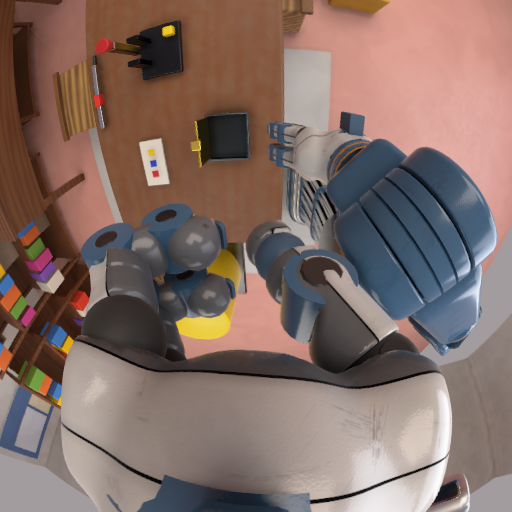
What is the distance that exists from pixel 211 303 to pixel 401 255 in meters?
0.082

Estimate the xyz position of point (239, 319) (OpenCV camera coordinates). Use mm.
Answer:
(-184, 708, 2455)

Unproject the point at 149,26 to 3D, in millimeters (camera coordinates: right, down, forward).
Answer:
(-289, -622, 335)

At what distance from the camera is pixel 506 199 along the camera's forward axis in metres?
1.169

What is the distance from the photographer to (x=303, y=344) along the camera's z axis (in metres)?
2.737

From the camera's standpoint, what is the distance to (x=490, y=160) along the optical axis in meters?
1.020

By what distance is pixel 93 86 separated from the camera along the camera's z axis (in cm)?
43.3

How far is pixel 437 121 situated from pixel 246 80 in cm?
143.9

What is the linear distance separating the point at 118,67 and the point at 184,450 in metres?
0.794

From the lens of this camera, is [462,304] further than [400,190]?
Yes

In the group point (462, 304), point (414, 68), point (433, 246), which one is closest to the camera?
point (433, 246)

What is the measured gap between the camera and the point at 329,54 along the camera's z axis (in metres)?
0.872

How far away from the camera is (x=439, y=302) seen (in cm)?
10.4

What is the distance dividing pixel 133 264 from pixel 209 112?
23.62 inches

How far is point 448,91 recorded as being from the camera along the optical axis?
32.54 inches

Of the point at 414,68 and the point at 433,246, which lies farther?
the point at 414,68

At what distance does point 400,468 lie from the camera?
0.069 feet

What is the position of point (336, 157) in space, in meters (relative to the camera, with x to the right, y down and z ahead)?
(0.063, -0.078, 0.160)

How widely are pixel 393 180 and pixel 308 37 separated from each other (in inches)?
55.81

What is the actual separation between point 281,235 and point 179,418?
0.078 m

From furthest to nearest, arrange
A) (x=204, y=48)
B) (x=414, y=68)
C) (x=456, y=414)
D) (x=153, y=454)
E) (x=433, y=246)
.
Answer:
1. (x=456, y=414)
2. (x=414, y=68)
3. (x=204, y=48)
4. (x=433, y=246)
5. (x=153, y=454)

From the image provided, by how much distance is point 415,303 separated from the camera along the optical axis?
8.4 centimetres

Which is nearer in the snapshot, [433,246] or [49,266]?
[433,246]
